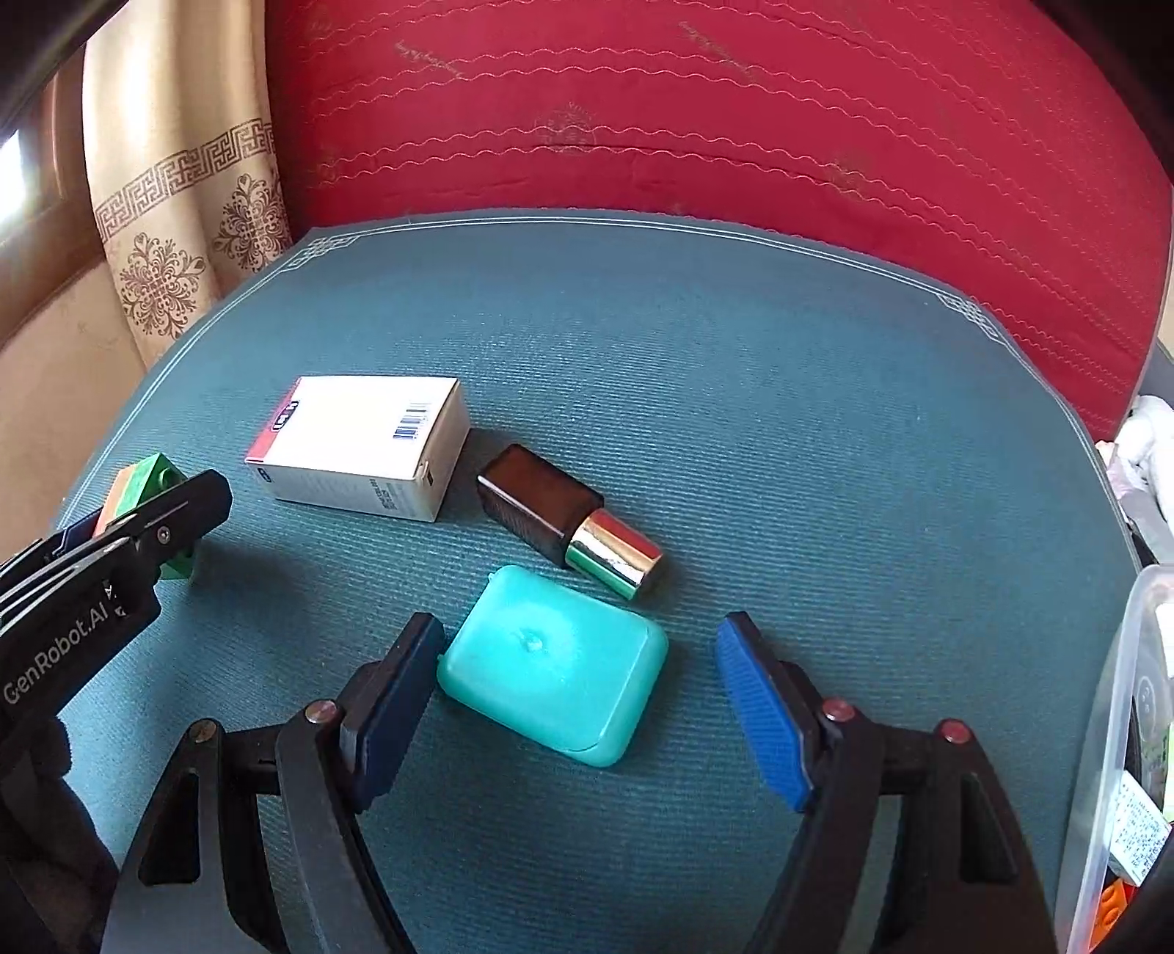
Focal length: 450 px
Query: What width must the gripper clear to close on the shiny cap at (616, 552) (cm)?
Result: 1.6
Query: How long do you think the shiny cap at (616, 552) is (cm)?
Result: 2.2
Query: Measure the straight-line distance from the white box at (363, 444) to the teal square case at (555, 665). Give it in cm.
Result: 8.7
